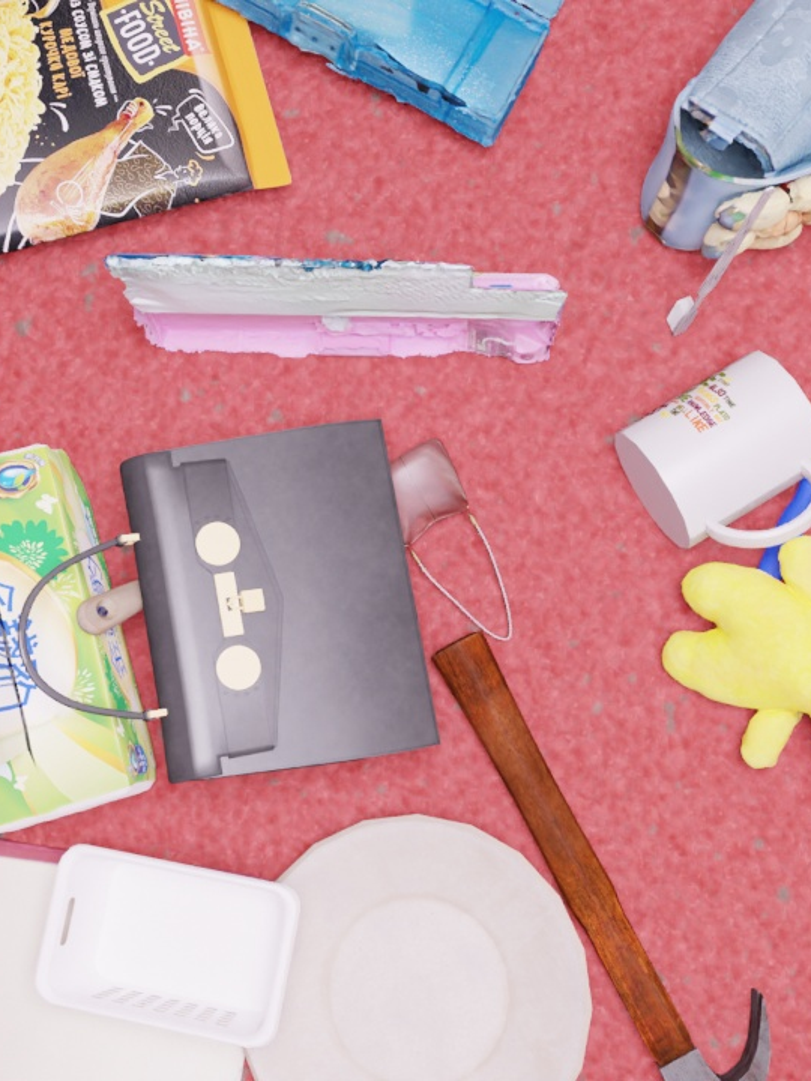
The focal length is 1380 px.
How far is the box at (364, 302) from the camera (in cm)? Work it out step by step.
Opposite edges: (124, 296), (562, 311)
True span ≈ 23.1 cm
Apparent span = √((562 − 124)² + (311 − 296)²) = 438 px
Distance = focal length × true span / apparent span = 1380 × 23.1 / 438 = 72.8 cm
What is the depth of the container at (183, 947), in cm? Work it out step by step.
Opposite edges: (45, 922), (288, 972)
True span ≈ 12.9 cm
Apparent span = √((288 − 45)² + (972 − 922)²) = 248 px
Distance = focal length × true span / apparent span = 1380 × 12.9 / 248 = 71.8 cm
